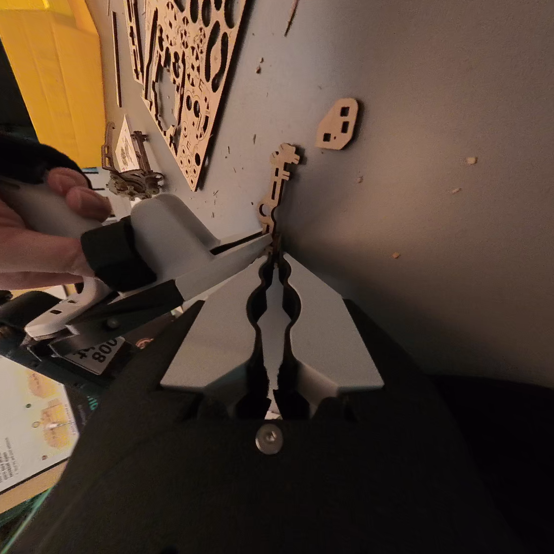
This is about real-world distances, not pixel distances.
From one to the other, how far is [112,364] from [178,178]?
0.625 feet

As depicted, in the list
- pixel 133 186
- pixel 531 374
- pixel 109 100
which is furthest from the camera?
pixel 109 100

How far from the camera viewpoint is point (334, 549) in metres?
0.037

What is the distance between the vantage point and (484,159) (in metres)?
0.072

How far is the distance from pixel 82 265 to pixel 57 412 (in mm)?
450

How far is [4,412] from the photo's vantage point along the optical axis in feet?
1.229

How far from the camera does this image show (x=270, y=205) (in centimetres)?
14.1

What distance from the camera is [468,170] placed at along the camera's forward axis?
0.076m

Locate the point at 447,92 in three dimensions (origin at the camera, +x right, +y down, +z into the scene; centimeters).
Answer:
(5.5, -5.9, 7.4)

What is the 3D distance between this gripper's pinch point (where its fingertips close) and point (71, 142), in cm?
52.9

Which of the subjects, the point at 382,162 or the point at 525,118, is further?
the point at 382,162

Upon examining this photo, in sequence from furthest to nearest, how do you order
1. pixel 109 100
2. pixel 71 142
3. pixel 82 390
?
pixel 71 142
pixel 109 100
pixel 82 390

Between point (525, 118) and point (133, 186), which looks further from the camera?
point (133, 186)

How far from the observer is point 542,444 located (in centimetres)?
7.5

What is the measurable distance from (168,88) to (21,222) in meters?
0.179

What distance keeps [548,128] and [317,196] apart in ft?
0.260

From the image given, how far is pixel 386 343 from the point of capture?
76 mm

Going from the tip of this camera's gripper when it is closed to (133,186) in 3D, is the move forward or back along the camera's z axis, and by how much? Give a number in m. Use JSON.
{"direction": "forward", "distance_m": 0.127}

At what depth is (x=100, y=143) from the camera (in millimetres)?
466

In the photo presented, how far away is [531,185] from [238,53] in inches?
6.26

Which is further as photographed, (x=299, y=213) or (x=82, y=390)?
(x=82, y=390)

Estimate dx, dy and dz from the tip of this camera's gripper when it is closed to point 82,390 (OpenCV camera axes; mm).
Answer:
(-142, 98, 18)

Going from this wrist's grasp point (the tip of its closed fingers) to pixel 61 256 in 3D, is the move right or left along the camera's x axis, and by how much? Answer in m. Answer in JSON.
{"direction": "left", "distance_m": 0.103}

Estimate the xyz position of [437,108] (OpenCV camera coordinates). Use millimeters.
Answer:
(53, -56, 77)

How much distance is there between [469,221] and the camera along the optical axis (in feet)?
0.260

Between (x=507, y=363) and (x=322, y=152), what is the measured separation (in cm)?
11.4

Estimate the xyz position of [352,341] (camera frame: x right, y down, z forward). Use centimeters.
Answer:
(2.5, 2.1, 7.8)
